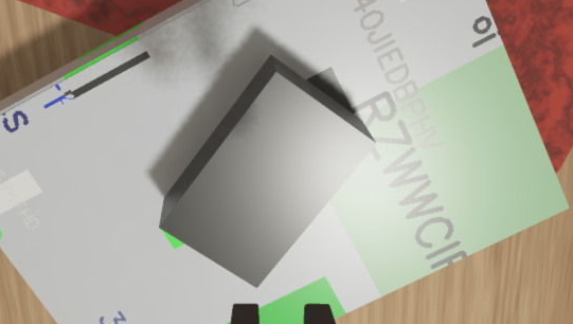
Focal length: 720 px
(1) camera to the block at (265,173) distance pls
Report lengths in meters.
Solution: 0.207 meters.
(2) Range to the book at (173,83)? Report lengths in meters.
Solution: 0.217 meters.
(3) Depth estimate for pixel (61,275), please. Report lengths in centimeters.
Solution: 23.7 centimeters.
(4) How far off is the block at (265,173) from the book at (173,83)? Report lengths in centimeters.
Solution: 4.1 centimeters.
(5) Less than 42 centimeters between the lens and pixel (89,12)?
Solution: Yes.
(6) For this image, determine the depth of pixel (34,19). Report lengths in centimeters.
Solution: 23.4 centimeters.
